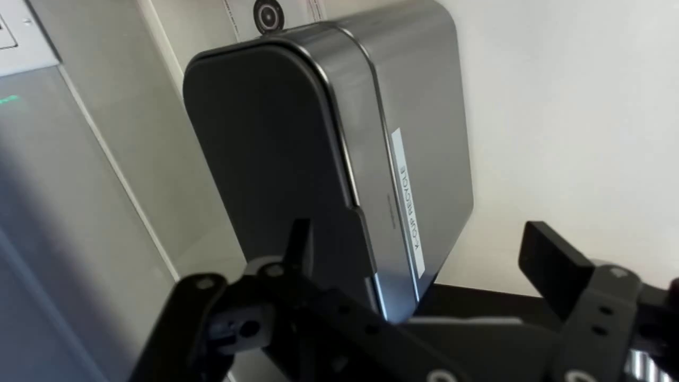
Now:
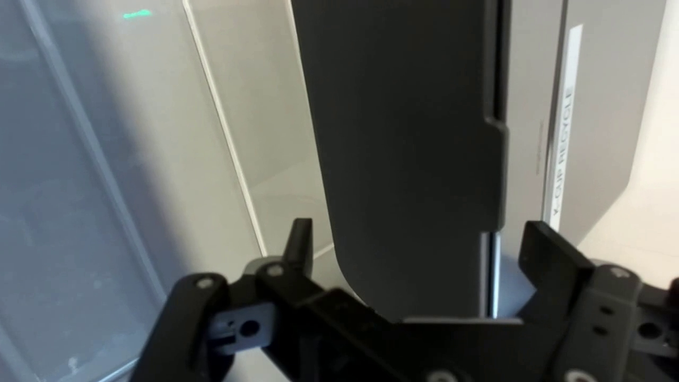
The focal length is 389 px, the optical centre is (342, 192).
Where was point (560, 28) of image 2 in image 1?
[384, 136]
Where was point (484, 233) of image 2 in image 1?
[366, 278]
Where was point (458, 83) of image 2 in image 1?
[326, 184]
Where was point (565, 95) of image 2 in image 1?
[400, 172]
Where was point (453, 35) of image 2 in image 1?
[316, 156]
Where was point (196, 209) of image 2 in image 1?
[125, 293]
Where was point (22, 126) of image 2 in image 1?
out of view
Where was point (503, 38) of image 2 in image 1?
[347, 157]
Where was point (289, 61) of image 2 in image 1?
[194, 144]
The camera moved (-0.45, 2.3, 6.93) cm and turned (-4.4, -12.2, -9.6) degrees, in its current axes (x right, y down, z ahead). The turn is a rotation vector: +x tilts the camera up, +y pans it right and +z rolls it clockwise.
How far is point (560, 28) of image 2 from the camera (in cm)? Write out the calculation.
Match in image 1: (384, 136)
Lens distortion: small
With the camera's turn undone = (384, 136) rotated by (4.4, 12.2, 9.6) degrees = (484, 117)
Parallax in y = 117 - 28 = 89 px
Pixels from centre = 117 - 192 = -75 px
Depth = (focal length * move down - pixels from centre * move ahead) / parallax = (389 * 2.3 - (-75) * 6.93) / 89 = (894.7 - (-519.75)) / 89 = 1414.45 / 89 = 15.9 cm
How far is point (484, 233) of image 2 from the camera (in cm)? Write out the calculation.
Match in image 1: (366, 278)
Lens distortion: small
With the camera's turn undone = (366, 278) rotated by (4.4, 12.2, 9.6) degrees = (437, 259)
Parallax in x = 437 - 484 = -47 px
Pixels from centre = 437 - 342 = 95 px
Depth = (focal length * move right - pixels from centre * move ahead) / parallax = (389 * (-0.45) - 95 * 6.93) / (-47) = (-175.05 - 658.35) / (-47) = -833.4 / (-47) = 17.7 cm
